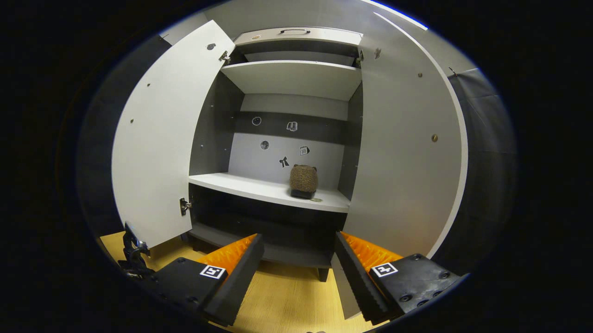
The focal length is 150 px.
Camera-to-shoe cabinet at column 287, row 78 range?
Depth: 18 inches.

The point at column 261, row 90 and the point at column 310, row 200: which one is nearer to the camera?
I'd say the point at column 310, row 200.

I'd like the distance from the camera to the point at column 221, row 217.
It's about 20 inches away.

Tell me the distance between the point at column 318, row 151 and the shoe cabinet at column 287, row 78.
About 14 inches, straight-line.

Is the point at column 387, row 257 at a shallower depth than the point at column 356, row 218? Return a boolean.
True

